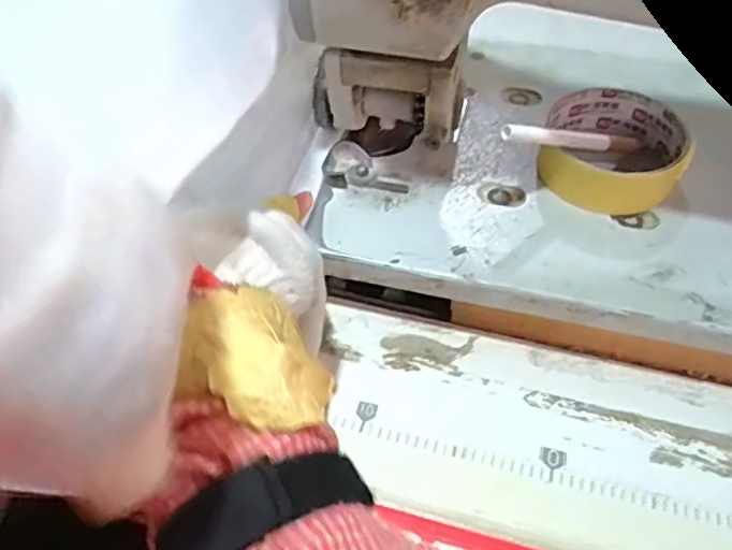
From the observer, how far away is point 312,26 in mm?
337

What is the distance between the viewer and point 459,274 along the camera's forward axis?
0.35 metres

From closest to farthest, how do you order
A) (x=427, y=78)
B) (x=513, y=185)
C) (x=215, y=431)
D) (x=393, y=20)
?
(x=215, y=431), (x=393, y=20), (x=427, y=78), (x=513, y=185)

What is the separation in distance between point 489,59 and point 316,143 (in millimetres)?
158

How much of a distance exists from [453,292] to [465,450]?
0.276 feet

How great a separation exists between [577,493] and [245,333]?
204 millimetres

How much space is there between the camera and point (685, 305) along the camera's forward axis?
0.34 meters

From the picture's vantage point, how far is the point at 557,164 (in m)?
0.37

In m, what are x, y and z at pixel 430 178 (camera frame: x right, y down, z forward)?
(0.040, -0.059, 0.399)

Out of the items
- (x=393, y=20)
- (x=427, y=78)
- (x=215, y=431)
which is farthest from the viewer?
(x=427, y=78)

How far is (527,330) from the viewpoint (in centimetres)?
38.5

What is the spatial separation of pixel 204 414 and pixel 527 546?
0.19 m

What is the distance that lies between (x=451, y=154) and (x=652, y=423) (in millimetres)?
194

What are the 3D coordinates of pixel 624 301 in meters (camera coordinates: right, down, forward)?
(0.133, 0.014, 0.337)

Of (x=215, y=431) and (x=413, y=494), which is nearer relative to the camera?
(x=215, y=431)

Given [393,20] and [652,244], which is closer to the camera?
[393,20]

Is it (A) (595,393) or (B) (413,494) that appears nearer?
(B) (413,494)

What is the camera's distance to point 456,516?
32.1cm

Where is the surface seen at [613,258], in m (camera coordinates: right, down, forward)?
(0.135, -0.009, 0.357)

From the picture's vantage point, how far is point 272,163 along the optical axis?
1.364ft

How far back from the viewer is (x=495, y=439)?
34.7 cm

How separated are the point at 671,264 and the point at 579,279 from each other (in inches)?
2.05

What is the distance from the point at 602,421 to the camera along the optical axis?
1.158 feet
